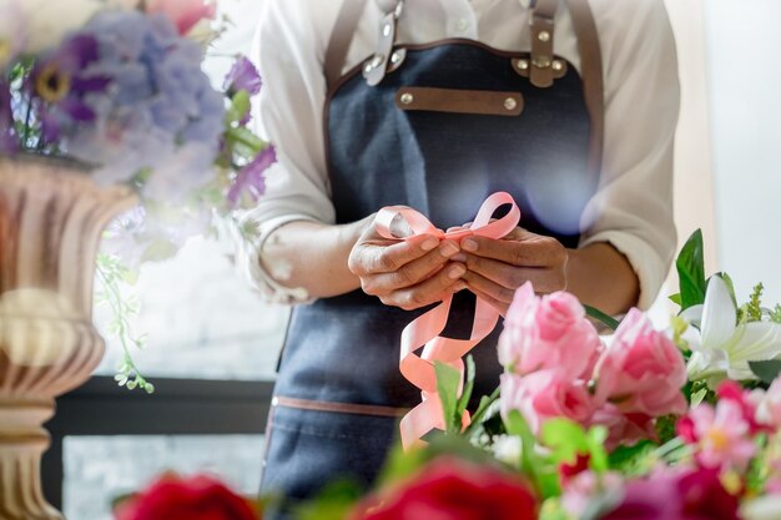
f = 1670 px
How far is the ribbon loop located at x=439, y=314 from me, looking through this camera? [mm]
Close to 1760mm.

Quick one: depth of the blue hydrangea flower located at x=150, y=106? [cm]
Estimated at 139.2cm.

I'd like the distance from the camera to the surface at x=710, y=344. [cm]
Estimated at 143.3cm.

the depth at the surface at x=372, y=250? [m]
Roughly 1.926m from the viewpoint.

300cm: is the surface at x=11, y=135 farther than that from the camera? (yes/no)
No.

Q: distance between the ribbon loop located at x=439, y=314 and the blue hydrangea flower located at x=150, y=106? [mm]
Best guess: 482mm.

